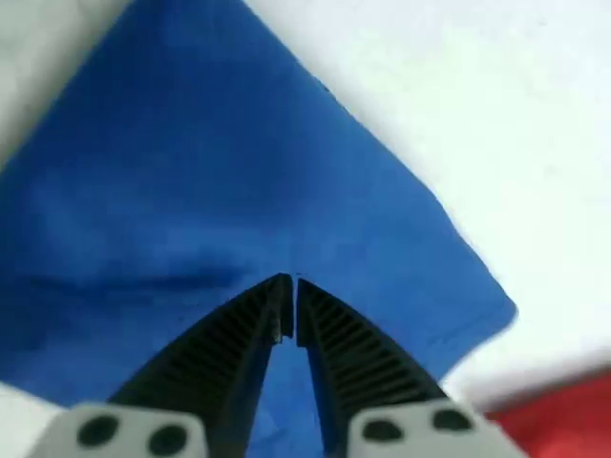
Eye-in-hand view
Measured from the camera, the closer of the spot at <88, 289> and the spot at <176, 403> is the spot at <176, 403>.
Subtracting the depth of the blue cloth shirt at <240, 172> from that of the spot at <406, 320> gives 2.6 cm.
Relative to the camera, the spot at <506, 418> sits at a depth of 20.3 cm.
The z-distance from the camera to the spot at <543, 90> is 18.1 cm.
The distance between the lens and the spot at <332, 287> is 18.4 cm.
The 3D distance between the blue cloth shirt at <240, 172> and the spot at <176, 403> comes to 10.1 cm.
